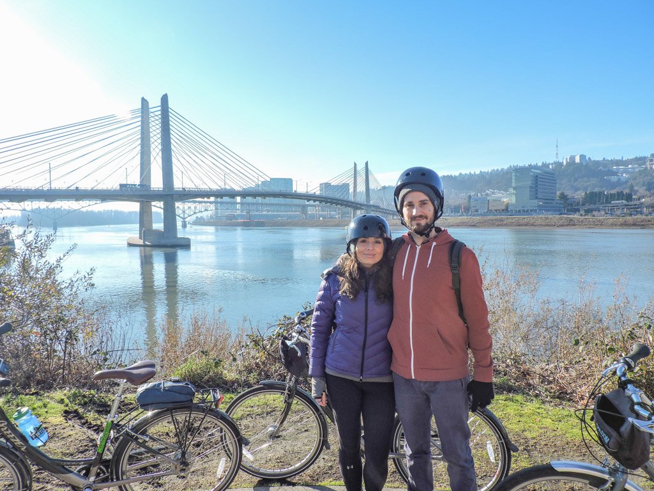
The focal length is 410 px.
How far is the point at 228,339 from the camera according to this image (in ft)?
20.2

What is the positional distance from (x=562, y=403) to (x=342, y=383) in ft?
7.50

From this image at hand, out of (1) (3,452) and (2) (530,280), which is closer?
(1) (3,452)

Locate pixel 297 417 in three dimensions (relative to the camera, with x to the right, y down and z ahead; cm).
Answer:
(-17, 100, 239)

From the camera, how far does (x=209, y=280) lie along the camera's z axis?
17781 millimetres

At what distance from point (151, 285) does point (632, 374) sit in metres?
16.8

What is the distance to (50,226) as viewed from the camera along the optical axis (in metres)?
55.3

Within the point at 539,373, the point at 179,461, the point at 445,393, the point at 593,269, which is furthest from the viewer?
the point at 593,269

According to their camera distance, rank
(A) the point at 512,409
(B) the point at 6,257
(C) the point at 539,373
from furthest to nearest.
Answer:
1. (B) the point at 6,257
2. (C) the point at 539,373
3. (A) the point at 512,409

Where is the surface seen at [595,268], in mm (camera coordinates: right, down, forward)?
(10651, 925, 16281)

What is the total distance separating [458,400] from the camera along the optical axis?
67.0 inches

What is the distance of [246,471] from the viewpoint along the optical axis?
2.30 metres

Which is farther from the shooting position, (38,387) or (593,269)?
(593,269)

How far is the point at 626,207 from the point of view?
71.1 metres

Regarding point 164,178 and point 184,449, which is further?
point 164,178

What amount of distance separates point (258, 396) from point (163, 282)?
16790 millimetres

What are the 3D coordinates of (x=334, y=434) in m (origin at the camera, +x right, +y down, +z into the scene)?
(0.05, 1.23, 2.68)

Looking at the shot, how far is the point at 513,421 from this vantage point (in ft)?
9.36

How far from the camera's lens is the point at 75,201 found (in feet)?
106

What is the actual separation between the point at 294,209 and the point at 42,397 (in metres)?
72.5

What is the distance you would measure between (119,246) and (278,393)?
3809cm

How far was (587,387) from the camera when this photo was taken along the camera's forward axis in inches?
129

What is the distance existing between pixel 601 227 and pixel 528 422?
2161 inches
